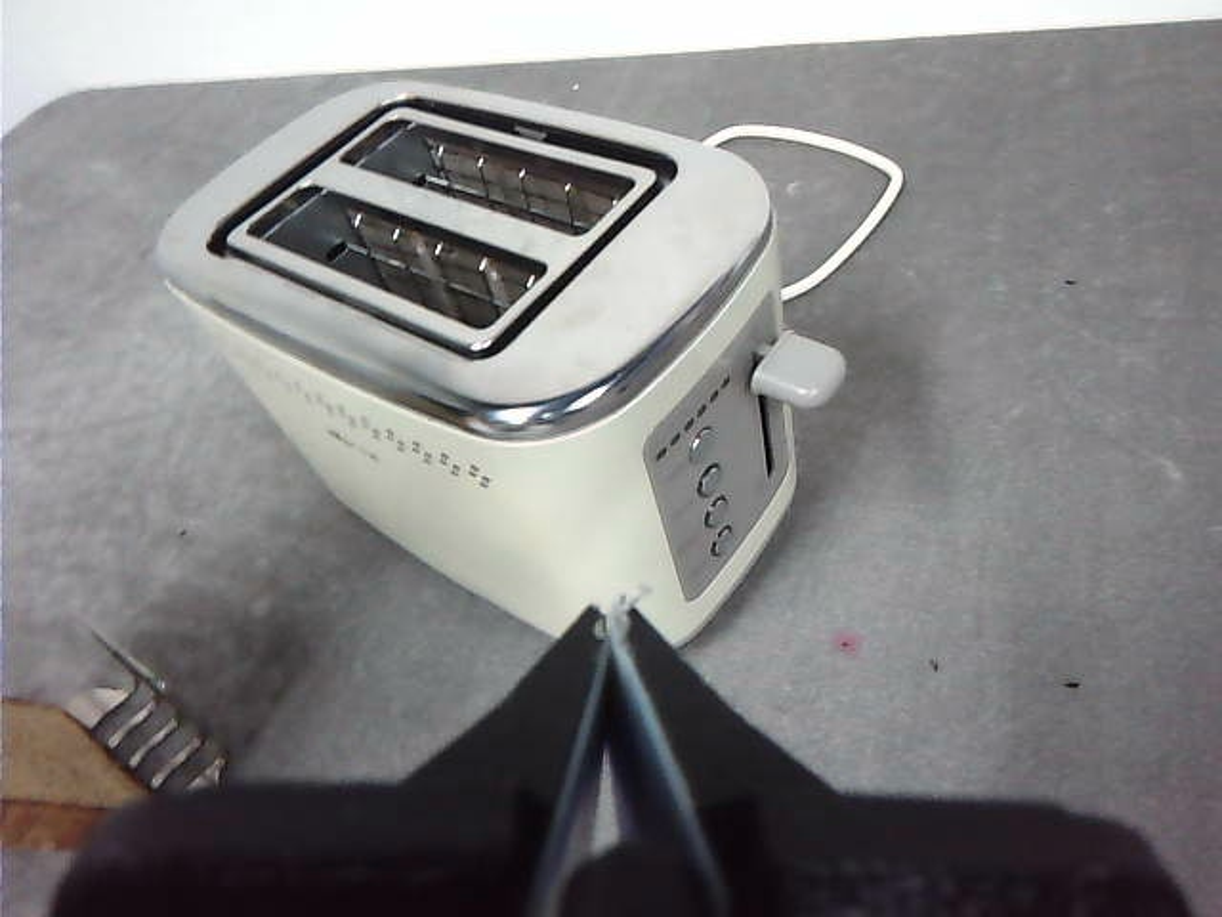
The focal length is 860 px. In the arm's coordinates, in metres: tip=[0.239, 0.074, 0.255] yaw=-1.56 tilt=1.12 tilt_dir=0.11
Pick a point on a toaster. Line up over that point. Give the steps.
Toaster: pixel (472, 419)
Where the gripper would land: below the picture
Offset right in the picture ≈ -0.060 m
Offset up in the picture ≈ 0.117 m
Picture right, in the arm's axes = (cos(yaw), sin(yaw)) = (cos(-1.56), sin(-1.56)) = (0.011, -1.000)
Picture up, in the arm's axes = (-sin(yaw), cos(yaw)) = (1.000, 0.011)
Move = offset right × picture right + offset up × picture up = -0.060 × (0.011, -1.000) + 0.117 × (1.000, 0.011) = (0.116, 0.061) m
Target = tip + move = (0.239, 0.074) + (0.116, 0.061) = (0.355, 0.135) m
Distance to move = √(0.116² + 0.061²) = 0.131 m
Lined up before moving (within 0.02 m)? 0.131 ≥ 0.02, so no
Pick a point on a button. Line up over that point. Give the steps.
Button: pixel (711, 476)
Where the gripper would land: below the picture
Offset right in the picture ≈ 0.008 m
Offset up in the picture ≈ 0.144 m
Picture right, in the arm's axes = (cos(yaw), sin(yaw)) = (cos(-1.56), sin(-1.56)) = (0.011, -1.000)
Picture up, in the arm's axes = (-sin(yaw), cos(yaw)) = (1.000, 0.011)
Move = offset right × picture right + offset up × picture up = 0.008 × (0.011, -1.000) + 0.144 × (1.000, 0.011) = (0.144, -0.006) m
Target = tip + move = (0.239, 0.074) + (0.144, -0.006) = (0.383, 0.068) m
Distance to move = √(0.144² + (-0.006)²) = 0.144 m
Lined up before moving (within 0.02 m)? 0.144 ≥ 0.02, so no
